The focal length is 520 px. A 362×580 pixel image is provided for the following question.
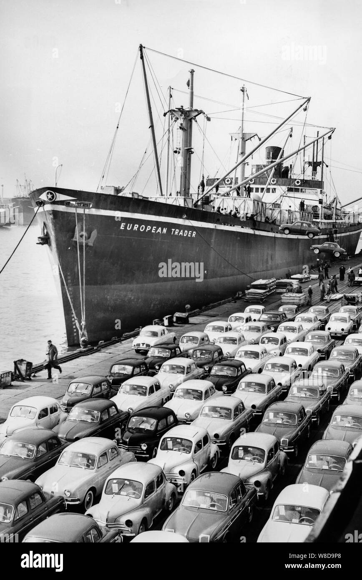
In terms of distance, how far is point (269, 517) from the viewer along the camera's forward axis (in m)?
8.76

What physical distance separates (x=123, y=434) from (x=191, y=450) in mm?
2311

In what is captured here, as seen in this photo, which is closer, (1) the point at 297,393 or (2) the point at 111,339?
(1) the point at 297,393

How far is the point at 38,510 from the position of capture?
28.9 feet

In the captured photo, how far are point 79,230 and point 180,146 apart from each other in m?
15.5

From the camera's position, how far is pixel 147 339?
69.7ft

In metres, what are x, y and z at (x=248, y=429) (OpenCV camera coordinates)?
(1.75, 3.63, 13.59)

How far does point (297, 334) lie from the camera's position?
2186cm

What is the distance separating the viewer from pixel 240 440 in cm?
1112

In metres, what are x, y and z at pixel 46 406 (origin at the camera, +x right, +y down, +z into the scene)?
(-3.43, 2.97, 13.36)

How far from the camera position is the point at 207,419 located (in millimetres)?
12859

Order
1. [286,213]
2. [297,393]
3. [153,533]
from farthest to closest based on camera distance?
[286,213], [297,393], [153,533]

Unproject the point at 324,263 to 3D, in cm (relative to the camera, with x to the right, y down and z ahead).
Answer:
(1450, -263, 5278)

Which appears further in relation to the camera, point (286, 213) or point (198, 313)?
point (286, 213)

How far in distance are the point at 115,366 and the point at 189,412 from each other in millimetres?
4259

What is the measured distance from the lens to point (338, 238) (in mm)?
67938

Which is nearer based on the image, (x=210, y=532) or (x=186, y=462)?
(x=210, y=532)

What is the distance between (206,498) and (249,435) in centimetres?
273

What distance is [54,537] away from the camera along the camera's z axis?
7.30 meters

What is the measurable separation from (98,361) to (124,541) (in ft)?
41.1

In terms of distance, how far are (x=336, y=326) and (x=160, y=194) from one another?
63.1 ft
